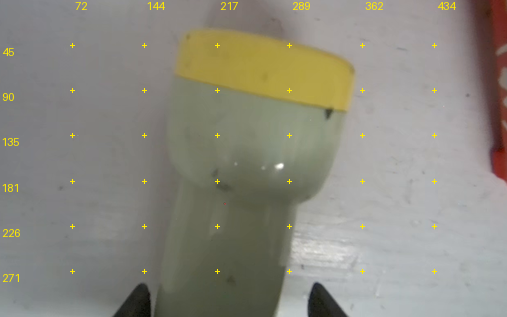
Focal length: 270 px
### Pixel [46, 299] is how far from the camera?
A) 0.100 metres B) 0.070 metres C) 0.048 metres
A)

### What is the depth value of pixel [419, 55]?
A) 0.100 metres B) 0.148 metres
A)

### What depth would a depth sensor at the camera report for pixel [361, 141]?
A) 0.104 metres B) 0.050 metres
A)

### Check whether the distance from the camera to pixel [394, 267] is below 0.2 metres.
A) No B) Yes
B)

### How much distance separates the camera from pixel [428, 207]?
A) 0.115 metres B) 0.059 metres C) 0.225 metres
A)

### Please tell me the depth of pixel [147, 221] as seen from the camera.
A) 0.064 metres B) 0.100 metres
B)

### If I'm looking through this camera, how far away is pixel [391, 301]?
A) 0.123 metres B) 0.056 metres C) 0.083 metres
A)

